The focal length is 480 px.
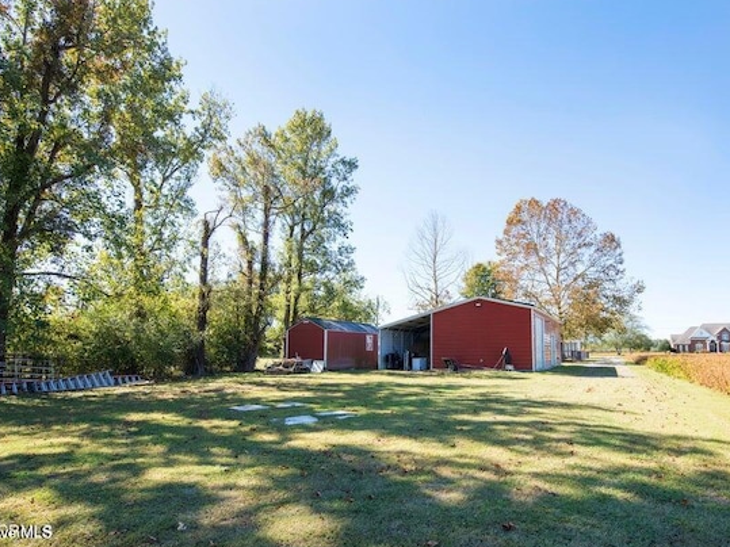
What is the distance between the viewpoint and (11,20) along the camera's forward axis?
14259 mm

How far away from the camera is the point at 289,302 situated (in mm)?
30436

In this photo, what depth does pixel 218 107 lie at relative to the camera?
2352 cm

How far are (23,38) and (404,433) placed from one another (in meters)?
16.0

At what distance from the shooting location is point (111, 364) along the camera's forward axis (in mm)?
18587

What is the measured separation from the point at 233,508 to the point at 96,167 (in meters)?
14.4

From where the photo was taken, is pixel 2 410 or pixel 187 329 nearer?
pixel 2 410

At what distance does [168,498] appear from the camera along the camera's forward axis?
4.28 m

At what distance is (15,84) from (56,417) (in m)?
9.51

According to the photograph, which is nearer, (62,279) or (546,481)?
(546,481)

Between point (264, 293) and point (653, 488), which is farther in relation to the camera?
point (264, 293)

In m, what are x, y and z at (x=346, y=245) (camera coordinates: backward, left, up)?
(-32.01, 1.25, 1.85)

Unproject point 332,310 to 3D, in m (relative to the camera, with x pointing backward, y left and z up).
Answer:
(-41.34, 2.78, -3.19)

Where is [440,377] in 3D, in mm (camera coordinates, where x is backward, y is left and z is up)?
(-19953, -3141, -4282)

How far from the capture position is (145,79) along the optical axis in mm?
16163

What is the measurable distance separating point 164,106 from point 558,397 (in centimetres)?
1593

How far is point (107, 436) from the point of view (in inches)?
282

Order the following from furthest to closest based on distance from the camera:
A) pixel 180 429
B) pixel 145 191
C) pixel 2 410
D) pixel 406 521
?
pixel 145 191
pixel 2 410
pixel 180 429
pixel 406 521

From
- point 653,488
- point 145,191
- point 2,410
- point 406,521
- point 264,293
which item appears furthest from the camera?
point 264,293

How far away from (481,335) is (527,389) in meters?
10.5

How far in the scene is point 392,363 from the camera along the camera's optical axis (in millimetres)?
28775

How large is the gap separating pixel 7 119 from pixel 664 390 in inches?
803

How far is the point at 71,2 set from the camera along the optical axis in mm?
14496
